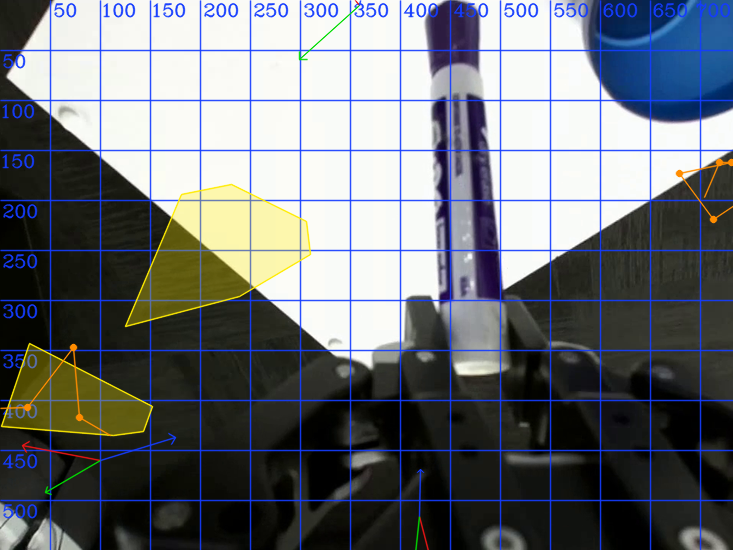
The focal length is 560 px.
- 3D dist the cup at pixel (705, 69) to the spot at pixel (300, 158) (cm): 20.6
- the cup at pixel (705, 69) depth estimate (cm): 22.4
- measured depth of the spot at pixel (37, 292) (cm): 124.0
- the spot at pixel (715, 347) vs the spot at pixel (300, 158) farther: spot at pixel (715, 347)
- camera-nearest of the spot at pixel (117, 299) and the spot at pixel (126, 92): spot at pixel (126, 92)
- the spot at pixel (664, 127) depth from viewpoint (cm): 30.1
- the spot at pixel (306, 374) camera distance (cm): 11.9
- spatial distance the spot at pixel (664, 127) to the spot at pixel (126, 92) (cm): 29.9
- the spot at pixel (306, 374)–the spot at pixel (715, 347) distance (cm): 128.6
